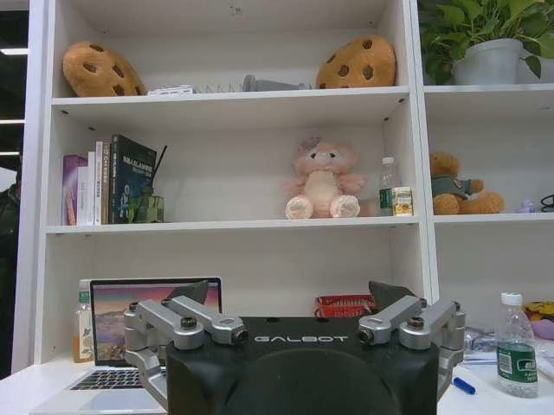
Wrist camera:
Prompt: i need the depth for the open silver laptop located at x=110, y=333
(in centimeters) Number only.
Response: 76.5

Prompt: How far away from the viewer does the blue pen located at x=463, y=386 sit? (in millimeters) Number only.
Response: 627

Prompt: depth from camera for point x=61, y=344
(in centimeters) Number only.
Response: 91.2

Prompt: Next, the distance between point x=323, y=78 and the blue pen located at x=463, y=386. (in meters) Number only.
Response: 0.891

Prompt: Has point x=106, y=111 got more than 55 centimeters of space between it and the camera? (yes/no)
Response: Yes

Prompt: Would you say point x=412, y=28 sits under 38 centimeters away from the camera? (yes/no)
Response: No

